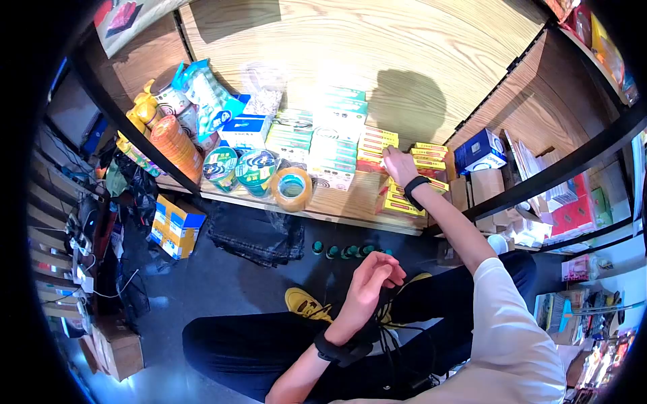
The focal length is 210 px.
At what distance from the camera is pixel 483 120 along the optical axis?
1.682 feet

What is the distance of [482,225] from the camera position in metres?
0.572

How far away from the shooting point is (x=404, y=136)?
710 mm

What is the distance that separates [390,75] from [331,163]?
1.009 ft

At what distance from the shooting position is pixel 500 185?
1.813 ft

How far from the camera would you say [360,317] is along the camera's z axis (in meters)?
0.270

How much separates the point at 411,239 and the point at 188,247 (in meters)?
0.895

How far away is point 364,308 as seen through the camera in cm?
27.1

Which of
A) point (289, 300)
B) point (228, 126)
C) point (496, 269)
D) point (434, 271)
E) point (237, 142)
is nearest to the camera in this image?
point (496, 269)

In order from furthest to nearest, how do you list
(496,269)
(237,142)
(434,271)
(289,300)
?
(434,271) > (289,300) > (237,142) > (496,269)

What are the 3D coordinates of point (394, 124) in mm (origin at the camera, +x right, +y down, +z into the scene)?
(172, -298, 654)

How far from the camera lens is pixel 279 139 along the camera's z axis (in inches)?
23.52

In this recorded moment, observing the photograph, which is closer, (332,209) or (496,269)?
(496,269)

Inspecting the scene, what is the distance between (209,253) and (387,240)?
729 millimetres

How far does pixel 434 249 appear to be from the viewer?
2.501 feet

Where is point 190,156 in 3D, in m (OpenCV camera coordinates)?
(-0.550, -0.196, 0.571)

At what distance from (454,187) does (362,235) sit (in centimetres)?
38.6

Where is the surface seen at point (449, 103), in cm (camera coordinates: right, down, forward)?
(31.0, -31.7, 49.8)

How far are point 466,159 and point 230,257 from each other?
95.5 cm

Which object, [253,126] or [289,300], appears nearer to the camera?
[253,126]

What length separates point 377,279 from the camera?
28.6cm

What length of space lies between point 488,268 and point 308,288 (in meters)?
0.598

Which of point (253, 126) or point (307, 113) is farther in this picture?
point (307, 113)
